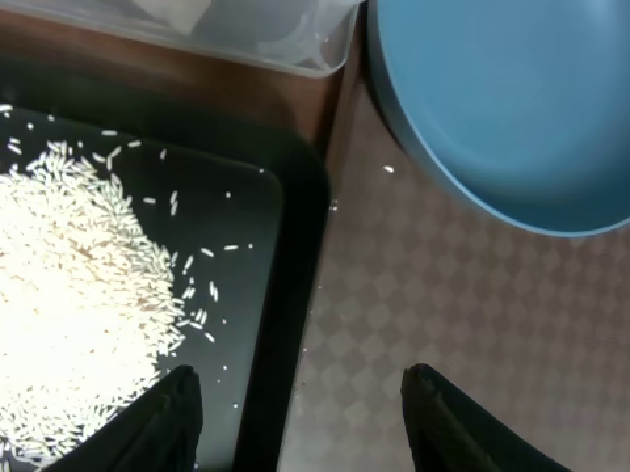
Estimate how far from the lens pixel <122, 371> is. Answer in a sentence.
The camera sees pixel <122, 371> at a depth of 190 mm.
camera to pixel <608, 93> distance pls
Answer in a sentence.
The distance from the camera to pixel <608, 93> is 270 mm.
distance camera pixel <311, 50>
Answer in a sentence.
Seen from the camera, pixel <311, 50> lies at a depth of 215 mm.
